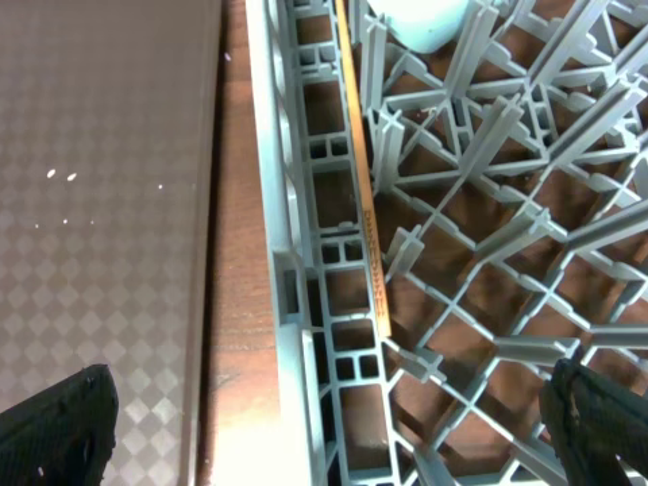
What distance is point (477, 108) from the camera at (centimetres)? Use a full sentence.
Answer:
The range from the camera to point (477, 108) is 27.1 cm.
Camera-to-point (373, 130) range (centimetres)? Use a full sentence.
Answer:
The camera sees point (373, 130) at a depth of 27.3 cm.
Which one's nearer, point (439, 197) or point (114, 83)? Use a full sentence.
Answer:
From the camera's viewpoint, the closer of point (439, 197) and point (114, 83) is point (439, 197).
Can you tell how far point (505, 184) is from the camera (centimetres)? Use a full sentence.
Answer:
In camera coordinates, point (505, 184) has a depth of 26.8 cm.
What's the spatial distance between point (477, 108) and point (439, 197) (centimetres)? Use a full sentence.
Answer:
The distance from point (477, 108) to point (439, 197) is 6.1 cm.
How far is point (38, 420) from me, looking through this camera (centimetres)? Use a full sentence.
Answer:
The camera is separated from point (38, 420) by 7.1 cm.
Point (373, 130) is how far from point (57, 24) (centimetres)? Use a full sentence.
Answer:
The direct distance between point (57, 24) and point (373, 130) works out to 25.7 cm.
